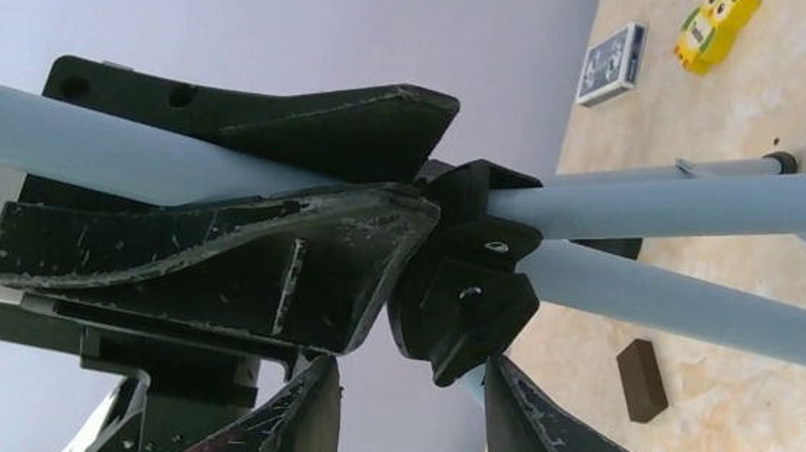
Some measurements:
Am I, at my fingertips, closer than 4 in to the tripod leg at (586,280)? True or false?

true

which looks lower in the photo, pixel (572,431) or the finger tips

pixel (572,431)

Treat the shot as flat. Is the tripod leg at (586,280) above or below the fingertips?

above

